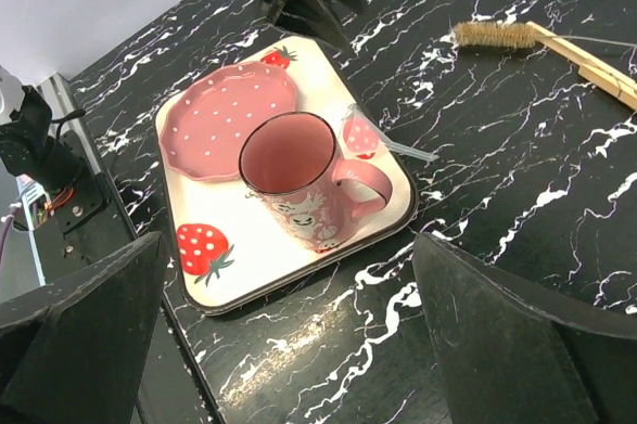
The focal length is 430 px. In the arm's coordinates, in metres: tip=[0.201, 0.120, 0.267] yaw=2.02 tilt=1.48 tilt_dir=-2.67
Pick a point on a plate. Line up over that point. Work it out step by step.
Plate: pixel (208, 126)
Spot straight below the gripper: (389, 377)
Offset right in the picture ~ -0.196 m
Offset up in the picture ~ 0.324 m
Picture right, in the arm's axes = (cos(yaw), sin(yaw)) = (cos(2.02), sin(2.02)) = (-0.434, 0.901)
Picture up, in the arm's axes = (-sin(yaw), cos(yaw)) = (-0.901, -0.434)
Move = offset right * picture right + offset up * picture up = -0.196 * (-0.434, 0.901) + 0.324 * (-0.901, -0.434) = (-0.207, -0.317) m
New position = tip + move = (0.201, 0.120) + (-0.207, -0.317) = (-0.006, -0.197) m
Length of the move = sqrt((-0.207)**2 + (-0.317)**2) = 0.379 m
Lined up to begin with (within 0.02 m)? 0.379 >= 0.02, so no
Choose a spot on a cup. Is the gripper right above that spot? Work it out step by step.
Cup: pixel (293, 165)
Spot straight below the gripper: (389, 377)
Offset right in the picture ~ -0.056 m
Offset up in the picture ~ 0.178 m
Picture right, in the arm's axes = (cos(yaw), sin(yaw)) = (cos(2.02), sin(2.02)) = (-0.434, 0.901)
Picture up, in the arm's axes = (-sin(yaw), cos(yaw)) = (-0.901, -0.434)
Move = offset right * picture right + offset up * picture up = -0.056 * (-0.434, 0.901) + 0.178 * (-0.901, -0.434) = (-0.136, -0.128) m
New position = tip + move = (0.201, 0.120) + (-0.136, -0.128) = (0.065, -0.008) m
Length of the move = sqrt((-0.136)**2 + (-0.128)**2) = 0.187 m
Lined up (within 0.02 m)? 0.187 >= 0.02, so no
